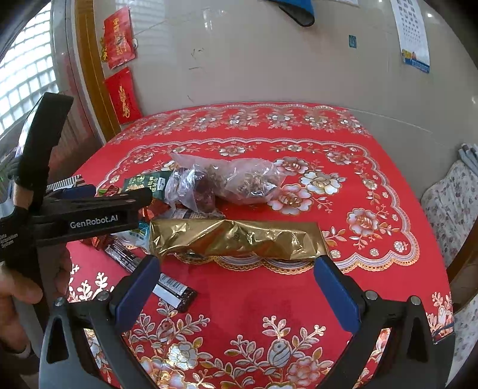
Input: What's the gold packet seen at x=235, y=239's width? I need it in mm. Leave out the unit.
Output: 32
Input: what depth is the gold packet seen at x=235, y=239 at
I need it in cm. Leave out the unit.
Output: 15.6
